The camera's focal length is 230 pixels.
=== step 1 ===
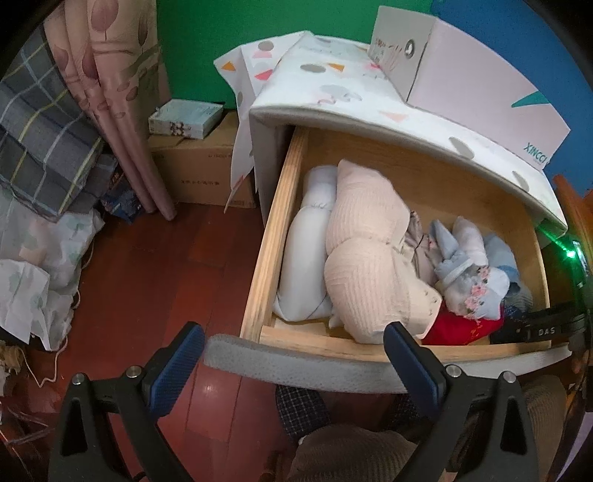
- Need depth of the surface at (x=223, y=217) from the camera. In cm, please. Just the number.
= 65.3
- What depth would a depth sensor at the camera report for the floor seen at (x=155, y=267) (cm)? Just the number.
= 58.0
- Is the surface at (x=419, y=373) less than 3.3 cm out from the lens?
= no
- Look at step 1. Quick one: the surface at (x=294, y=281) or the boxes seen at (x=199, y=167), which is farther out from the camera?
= boxes seen at (x=199, y=167)
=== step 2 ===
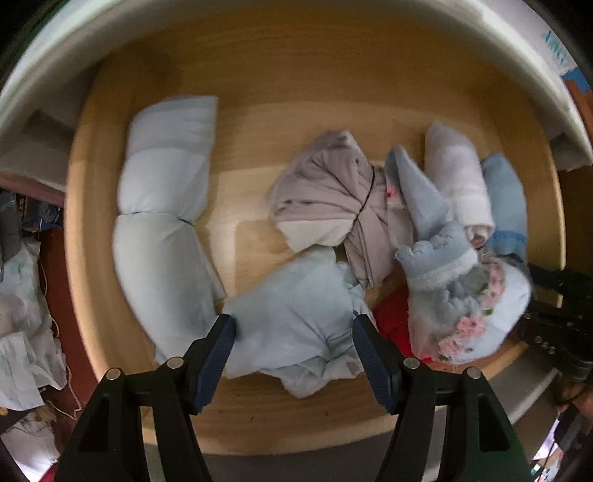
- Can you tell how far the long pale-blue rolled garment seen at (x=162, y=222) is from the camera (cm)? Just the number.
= 11.2
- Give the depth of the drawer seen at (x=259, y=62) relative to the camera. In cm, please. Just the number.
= 14.1
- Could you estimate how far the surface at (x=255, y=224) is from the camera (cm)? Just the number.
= 14.9
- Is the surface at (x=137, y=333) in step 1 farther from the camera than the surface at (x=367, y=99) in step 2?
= yes
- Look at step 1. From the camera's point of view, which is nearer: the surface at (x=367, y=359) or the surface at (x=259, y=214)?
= surface at (x=367, y=359)
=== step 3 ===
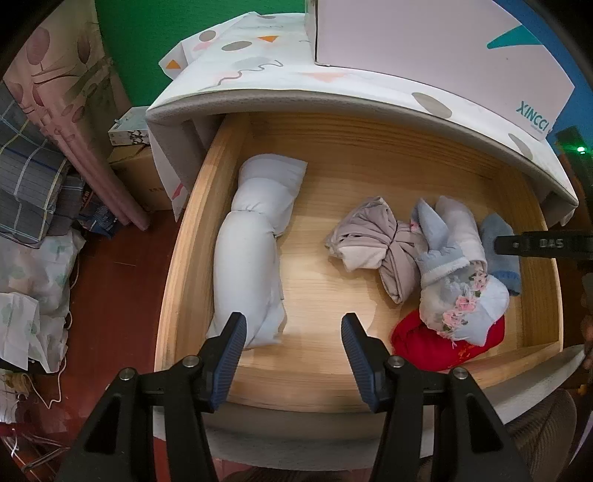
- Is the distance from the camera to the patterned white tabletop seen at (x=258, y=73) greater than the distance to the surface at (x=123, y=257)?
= no
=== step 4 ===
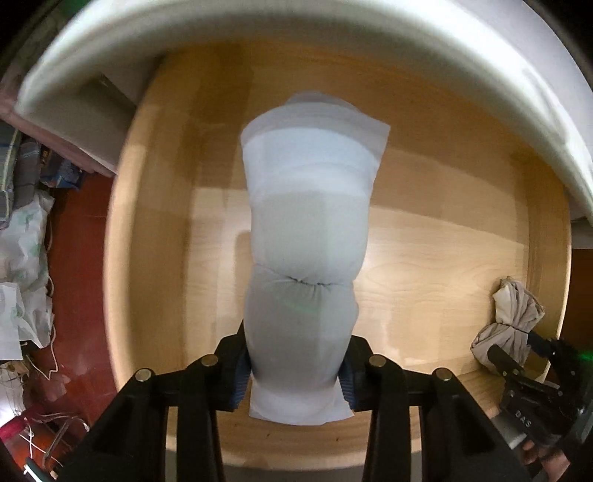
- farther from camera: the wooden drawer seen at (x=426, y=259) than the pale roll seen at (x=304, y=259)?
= yes
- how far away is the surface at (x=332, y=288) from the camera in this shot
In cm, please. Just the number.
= 8.2
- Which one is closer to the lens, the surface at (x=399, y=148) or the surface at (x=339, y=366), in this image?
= surface at (x=339, y=366)
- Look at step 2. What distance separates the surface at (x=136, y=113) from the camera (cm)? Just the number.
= 13.3
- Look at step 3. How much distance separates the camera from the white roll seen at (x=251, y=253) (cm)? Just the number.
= 16.9
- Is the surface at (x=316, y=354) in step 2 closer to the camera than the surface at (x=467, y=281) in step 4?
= yes
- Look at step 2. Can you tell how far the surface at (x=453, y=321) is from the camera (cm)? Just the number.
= 7.9
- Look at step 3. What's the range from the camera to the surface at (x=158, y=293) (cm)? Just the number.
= 52.8
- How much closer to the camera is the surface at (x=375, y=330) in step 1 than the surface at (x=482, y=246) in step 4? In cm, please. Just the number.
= 2.7
